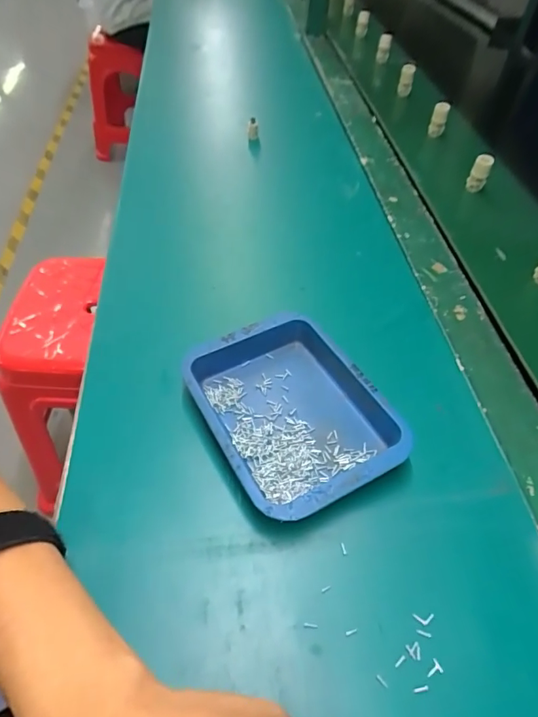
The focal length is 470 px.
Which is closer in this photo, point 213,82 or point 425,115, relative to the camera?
point 425,115

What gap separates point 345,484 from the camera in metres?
0.300

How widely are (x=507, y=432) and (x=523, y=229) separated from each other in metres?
0.278

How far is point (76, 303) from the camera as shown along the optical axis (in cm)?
80.9

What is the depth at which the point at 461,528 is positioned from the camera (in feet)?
1.004

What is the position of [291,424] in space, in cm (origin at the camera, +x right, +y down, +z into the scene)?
(1.7, 4.9, 35.0)

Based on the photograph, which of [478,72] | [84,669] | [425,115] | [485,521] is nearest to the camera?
[84,669]

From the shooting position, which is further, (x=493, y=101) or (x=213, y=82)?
(x=493, y=101)

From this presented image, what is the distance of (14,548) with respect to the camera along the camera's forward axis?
0.235m

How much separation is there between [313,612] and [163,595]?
0.087 m

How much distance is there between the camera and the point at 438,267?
1.549 feet

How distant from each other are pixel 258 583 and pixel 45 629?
0.121m

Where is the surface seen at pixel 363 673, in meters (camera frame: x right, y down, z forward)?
(0.051, 0.170, 0.255)

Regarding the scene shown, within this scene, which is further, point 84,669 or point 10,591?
point 10,591

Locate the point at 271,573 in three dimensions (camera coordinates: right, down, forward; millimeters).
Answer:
(2, 131, 289)

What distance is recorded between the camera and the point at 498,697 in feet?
0.820

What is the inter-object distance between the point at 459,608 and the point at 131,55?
1.718 meters

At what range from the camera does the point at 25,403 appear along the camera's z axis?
78.8cm

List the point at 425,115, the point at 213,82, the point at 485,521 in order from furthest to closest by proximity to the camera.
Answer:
the point at 213,82 → the point at 425,115 → the point at 485,521

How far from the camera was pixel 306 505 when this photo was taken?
0.289 metres

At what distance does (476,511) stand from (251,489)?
15.0 cm

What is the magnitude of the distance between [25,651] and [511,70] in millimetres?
1257

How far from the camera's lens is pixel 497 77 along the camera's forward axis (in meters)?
1.030
